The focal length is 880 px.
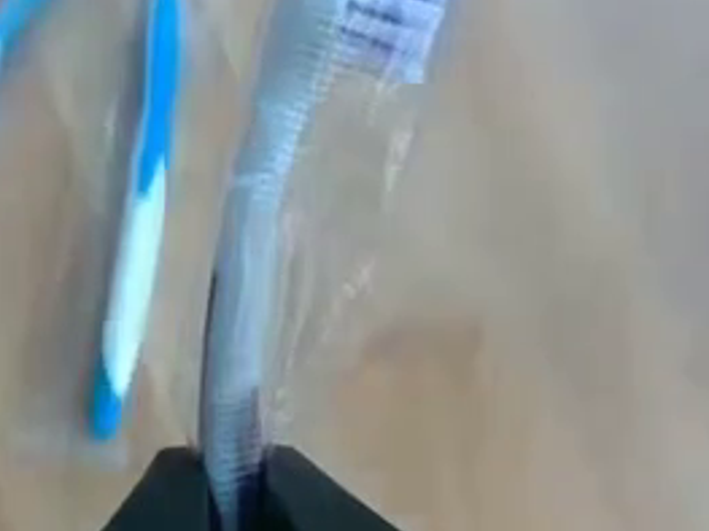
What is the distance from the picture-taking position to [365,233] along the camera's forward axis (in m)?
0.237

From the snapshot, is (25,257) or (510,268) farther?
(510,268)

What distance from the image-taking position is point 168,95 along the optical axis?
0.224 metres

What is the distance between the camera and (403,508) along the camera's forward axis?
226 millimetres

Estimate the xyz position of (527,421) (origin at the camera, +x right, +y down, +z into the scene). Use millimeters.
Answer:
(43, 41, 241)

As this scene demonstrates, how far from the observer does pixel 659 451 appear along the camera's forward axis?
0.251m

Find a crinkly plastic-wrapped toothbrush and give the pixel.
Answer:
(305, 111)

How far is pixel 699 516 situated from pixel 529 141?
10.9cm

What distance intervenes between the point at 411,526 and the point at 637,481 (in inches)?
2.49

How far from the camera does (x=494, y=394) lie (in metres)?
0.239

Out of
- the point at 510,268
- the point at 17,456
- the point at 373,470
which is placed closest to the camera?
the point at 17,456

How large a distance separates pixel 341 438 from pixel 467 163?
8.2cm

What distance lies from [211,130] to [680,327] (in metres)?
0.137

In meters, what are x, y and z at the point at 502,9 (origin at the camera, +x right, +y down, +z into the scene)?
(0.038, -0.070, 0.262)

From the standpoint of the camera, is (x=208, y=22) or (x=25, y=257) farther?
(x=208, y=22)

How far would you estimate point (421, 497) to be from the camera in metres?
0.228

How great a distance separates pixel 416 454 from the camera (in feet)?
0.753

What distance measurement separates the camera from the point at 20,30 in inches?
8.53
